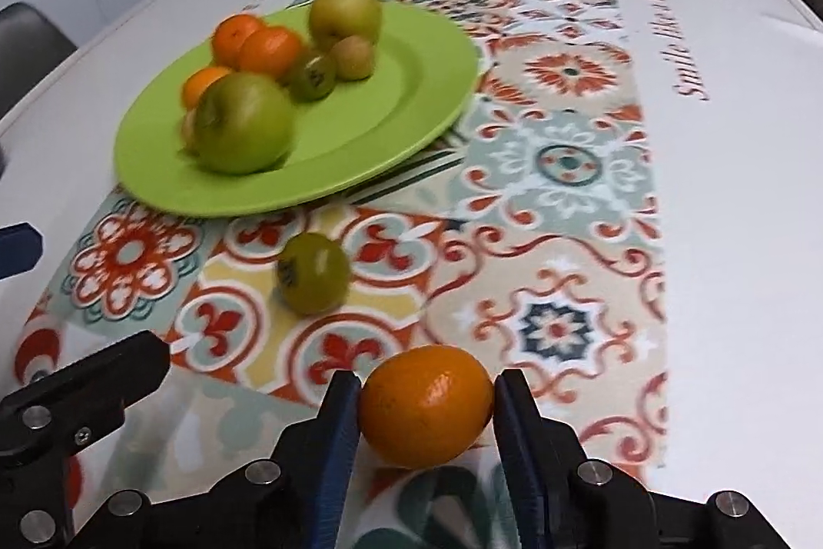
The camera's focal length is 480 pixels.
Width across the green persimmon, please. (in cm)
Edge to edge, the green persimmon spans 2.7 centimeters.
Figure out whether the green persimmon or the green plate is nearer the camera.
Out of the green plate and the green persimmon, closest to the camera is the green persimmon.
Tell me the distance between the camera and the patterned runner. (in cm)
Judging by eye, the patterned runner is 22.1 centimeters from the camera.
